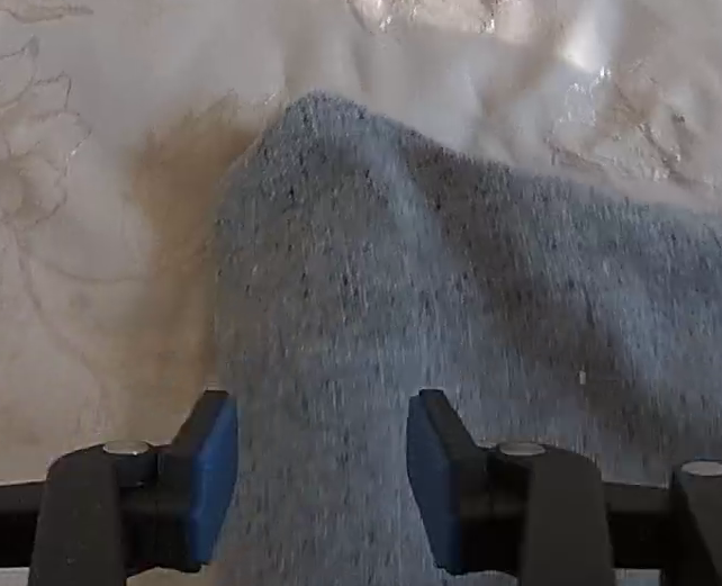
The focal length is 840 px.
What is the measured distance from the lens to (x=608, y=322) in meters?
0.201

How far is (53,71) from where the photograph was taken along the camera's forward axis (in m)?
0.265

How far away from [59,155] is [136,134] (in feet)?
0.087

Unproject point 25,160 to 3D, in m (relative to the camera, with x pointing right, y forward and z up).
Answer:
(-0.109, 0.253, 0.042)

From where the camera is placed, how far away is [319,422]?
200mm

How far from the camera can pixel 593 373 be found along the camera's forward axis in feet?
0.655

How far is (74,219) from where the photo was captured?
24.6cm

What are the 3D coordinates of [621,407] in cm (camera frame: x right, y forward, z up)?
(6.4, 19.7, -2.9)

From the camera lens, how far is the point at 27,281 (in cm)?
24.0

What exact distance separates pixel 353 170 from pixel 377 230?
0.019 m

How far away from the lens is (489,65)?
269mm

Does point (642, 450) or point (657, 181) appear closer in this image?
point (642, 450)

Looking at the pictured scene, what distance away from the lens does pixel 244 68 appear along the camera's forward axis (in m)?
0.266

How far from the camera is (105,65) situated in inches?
10.48

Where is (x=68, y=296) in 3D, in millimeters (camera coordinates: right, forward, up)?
(-88, 239, -2)

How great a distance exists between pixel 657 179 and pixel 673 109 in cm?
2.9

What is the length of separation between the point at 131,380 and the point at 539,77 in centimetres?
16.3

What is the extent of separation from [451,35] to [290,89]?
0.193 ft

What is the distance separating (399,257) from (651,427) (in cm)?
7.7

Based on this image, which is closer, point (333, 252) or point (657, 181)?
point (333, 252)
